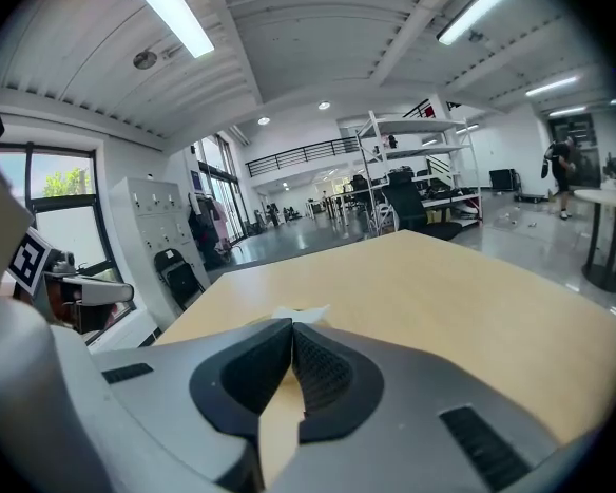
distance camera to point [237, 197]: 4.64 metres
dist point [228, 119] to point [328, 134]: 4.09 metres
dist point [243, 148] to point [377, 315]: 6.18 metres
